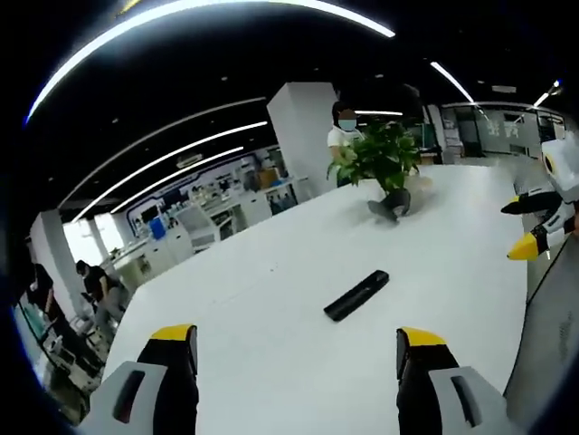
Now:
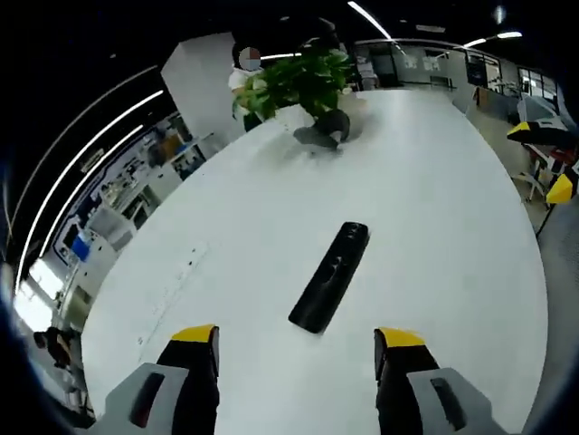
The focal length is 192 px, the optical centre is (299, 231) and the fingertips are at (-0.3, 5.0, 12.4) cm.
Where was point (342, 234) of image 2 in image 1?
[372, 276]
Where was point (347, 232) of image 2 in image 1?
[376, 276]
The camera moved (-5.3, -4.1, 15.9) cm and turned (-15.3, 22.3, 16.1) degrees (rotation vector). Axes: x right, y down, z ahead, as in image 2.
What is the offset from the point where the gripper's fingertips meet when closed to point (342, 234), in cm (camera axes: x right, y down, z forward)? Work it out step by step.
Same point in image 1: (372, 276)
Lens distortion: too large to triangulate
Depth ~ 24.4 cm
Right of the camera ~ 5.6 cm
Down from the camera ~ 0.3 cm
From the fingertips = (right, down, depth) - fingertips = (5.6, 0.3, 24.4) - (-0.3, 5.0, 12.4) = (5.9, -4.7, 12.0) cm
Is that point where the fingertips would close? no
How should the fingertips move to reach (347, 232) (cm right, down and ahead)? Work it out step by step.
Same point in image 1: (376, 276)
Lens distortion: too large to triangulate
Depth ~ 24.2 cm
Right of the camera ~ 6.3 cm
Down from the camera ~ 0.1 cm
From the fingertips = (right, down, depth) - fingertips = (6.3, 0.1, 24.2) - (-0.3, 5.0, 12.4) = (6.6, -4.9, 11.8) cm
Is that point where the fingertips would close? no
